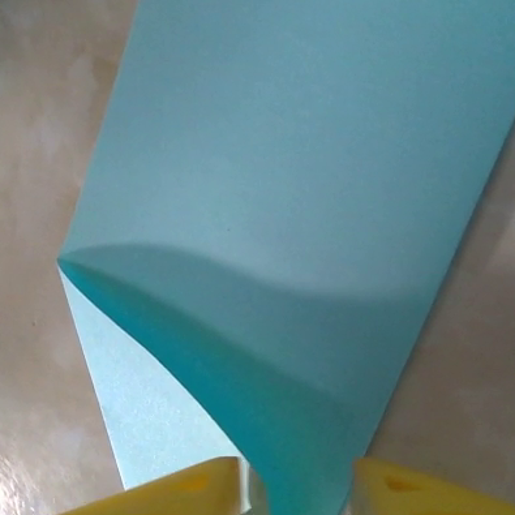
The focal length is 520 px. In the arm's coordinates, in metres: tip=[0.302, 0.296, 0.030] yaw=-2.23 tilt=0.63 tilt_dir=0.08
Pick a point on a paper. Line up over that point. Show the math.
Paper: at (308, 124)
Where the gripper would land: (336, 453)
Error right in the image ≈ -0.005 m
Error up in the image ≈ 0.071 m
Image right, in the arm's axes = (cos(yaw), sin(yaw)) = (cos(-2.23), sin(-2.23)) = (-0.612, -0.790)
Image up, in the arm's axes = (-sin(yaw), cos(yaw)) = (0.790, -0.612)
Move = error right × image right + error up × image up = -0.005 × (-0.612, -0.790) + 0.071 × (0.790, -0.612) = (0.059, -0.040) m
New position = tip + move = (0.302, 0.296) + (0.059, -0.040) = (0.361, 0.256) m
Distance to move = √(0.059² + (-0.040)²) = 0.071 m
Lined up to begin with (within 0.02 m)? 0.071 ≥ 0.02, so no
